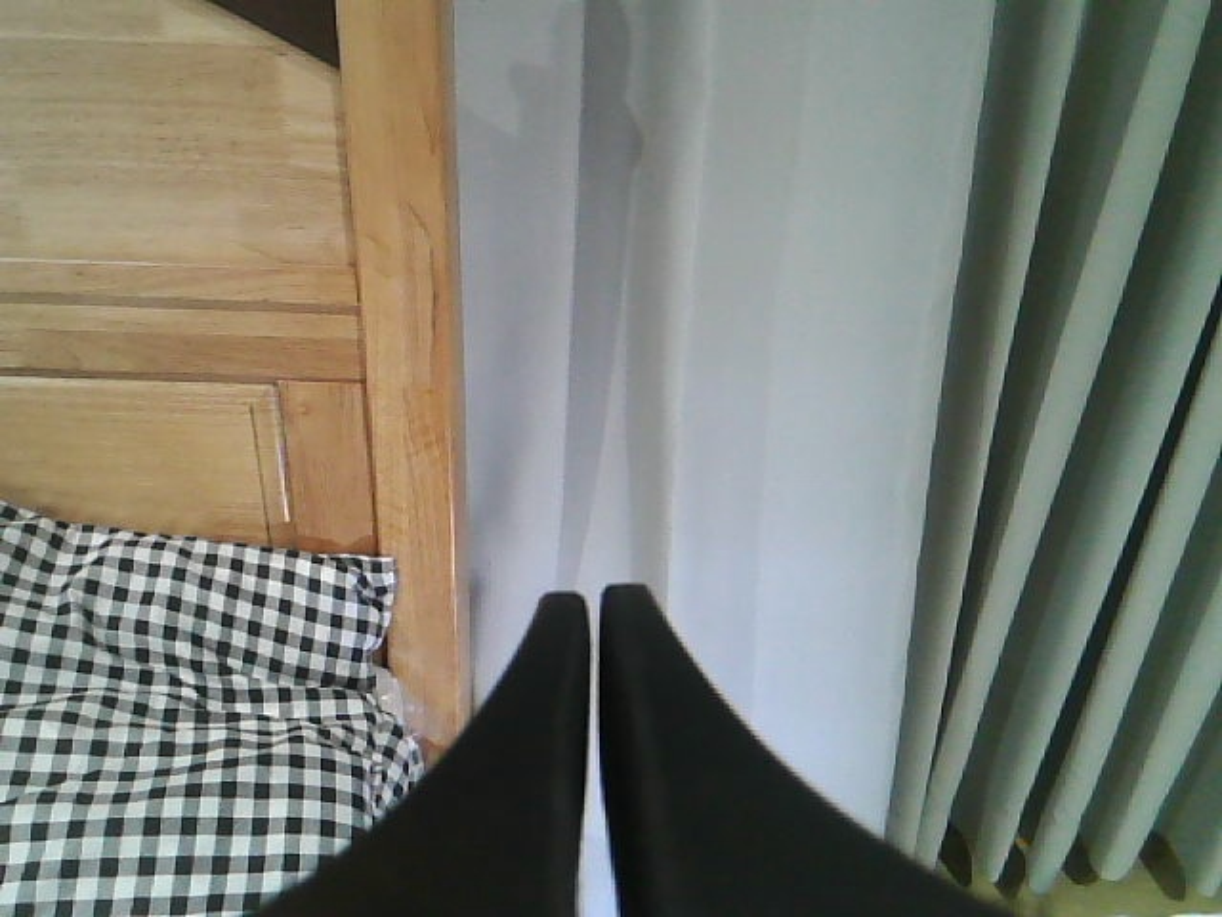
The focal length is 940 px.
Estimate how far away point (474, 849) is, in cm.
6.6
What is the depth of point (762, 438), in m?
0.872
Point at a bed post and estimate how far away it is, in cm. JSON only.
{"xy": [396, 42], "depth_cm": 57.2}
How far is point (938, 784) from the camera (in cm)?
111.0
